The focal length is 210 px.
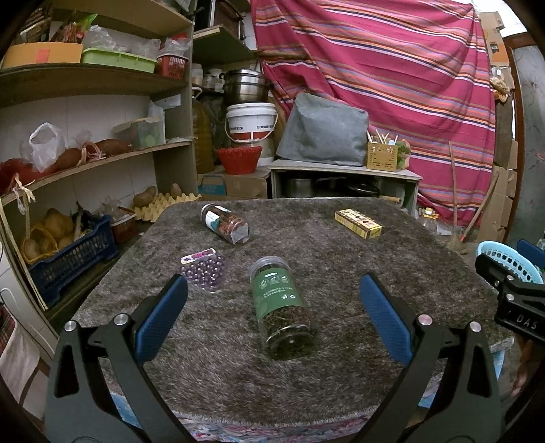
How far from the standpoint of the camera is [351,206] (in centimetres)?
58.8

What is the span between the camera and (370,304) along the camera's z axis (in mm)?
94

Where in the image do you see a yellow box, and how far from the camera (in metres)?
(358, 223), 0.443 metres

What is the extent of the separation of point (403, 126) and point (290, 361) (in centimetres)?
143.0

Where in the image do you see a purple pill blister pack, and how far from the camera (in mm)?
(204, 269), 331 mm

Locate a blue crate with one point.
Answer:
[72,252]

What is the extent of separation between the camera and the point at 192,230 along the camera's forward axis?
0.48m

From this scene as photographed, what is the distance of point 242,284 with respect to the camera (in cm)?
30.7

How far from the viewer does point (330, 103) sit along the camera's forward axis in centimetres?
93.1

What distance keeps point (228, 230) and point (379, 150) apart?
0.83 m

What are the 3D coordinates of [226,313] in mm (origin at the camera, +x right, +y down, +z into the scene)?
(-60, 125, 250)

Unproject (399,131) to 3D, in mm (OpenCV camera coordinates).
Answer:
(825, -559, 1101)

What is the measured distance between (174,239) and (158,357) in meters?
0.30

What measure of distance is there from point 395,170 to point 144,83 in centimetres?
118.3

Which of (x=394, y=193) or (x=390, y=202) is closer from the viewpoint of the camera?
(x=390, y=202)

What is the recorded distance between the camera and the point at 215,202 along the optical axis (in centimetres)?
63.5

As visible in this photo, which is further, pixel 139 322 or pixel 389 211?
pixel 389 211

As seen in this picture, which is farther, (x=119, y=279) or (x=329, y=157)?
(x=329, y=157)

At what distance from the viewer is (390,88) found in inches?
39.40

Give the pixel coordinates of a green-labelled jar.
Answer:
(281,307)

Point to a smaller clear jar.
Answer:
(225,223)

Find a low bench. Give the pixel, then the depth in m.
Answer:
(344, 170), 0.899 m

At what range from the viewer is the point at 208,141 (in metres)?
1.09
